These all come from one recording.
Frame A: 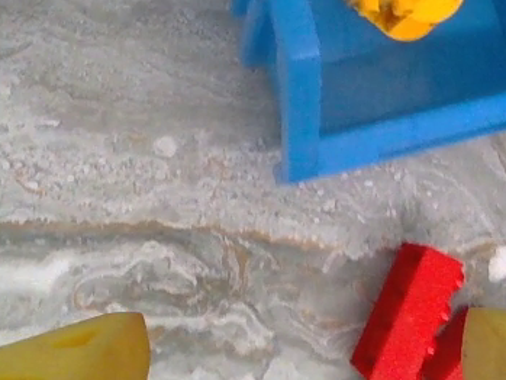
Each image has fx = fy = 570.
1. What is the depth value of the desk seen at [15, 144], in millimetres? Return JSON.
{"result_mm": 265}
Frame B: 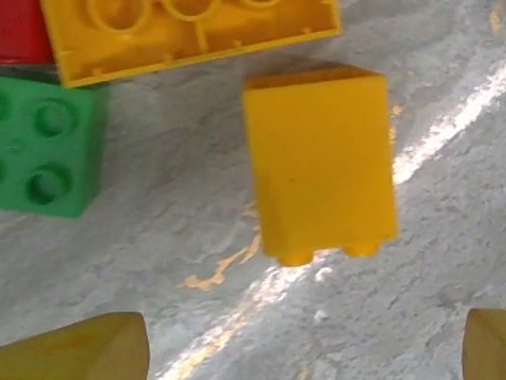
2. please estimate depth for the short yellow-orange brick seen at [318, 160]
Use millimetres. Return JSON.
{"result_mm": 126}
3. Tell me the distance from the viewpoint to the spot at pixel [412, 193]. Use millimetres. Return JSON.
{"result_mm": 161}
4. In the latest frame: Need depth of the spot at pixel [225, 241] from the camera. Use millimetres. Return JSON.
{"result_mm": 164}
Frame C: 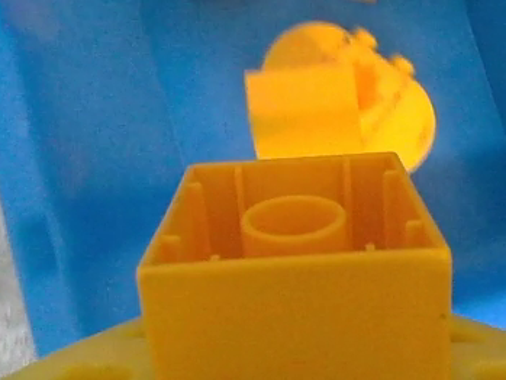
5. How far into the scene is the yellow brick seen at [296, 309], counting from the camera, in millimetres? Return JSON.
{"result_mm": 54}
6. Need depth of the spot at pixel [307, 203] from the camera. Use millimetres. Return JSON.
{"result_mm": 74}
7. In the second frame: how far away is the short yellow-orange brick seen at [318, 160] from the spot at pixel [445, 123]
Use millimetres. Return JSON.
{"result_mm": 51}
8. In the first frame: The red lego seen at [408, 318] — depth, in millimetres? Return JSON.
{"result_mm": 247}
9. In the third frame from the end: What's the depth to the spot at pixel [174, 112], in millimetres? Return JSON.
{"result_mm": 272}
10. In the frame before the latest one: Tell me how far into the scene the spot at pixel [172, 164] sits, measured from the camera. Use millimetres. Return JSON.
{"result_mm": 157}
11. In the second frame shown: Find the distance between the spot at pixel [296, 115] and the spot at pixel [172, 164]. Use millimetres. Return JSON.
{"result_mm": 47}
